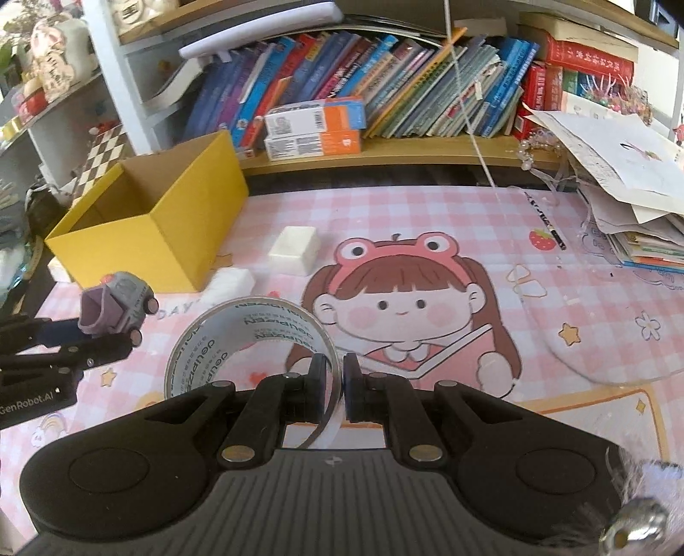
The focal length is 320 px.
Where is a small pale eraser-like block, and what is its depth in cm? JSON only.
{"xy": [293, 253], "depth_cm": 33.0}
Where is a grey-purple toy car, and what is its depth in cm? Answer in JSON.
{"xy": [117, 306], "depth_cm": 18.2}
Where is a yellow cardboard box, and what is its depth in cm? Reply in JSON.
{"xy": [157, 217], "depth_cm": 27.7}
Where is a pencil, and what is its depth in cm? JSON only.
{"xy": [552, 230], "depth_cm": 33.1}
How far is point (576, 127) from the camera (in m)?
0.267
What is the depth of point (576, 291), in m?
0.270
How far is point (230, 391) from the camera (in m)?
0.086
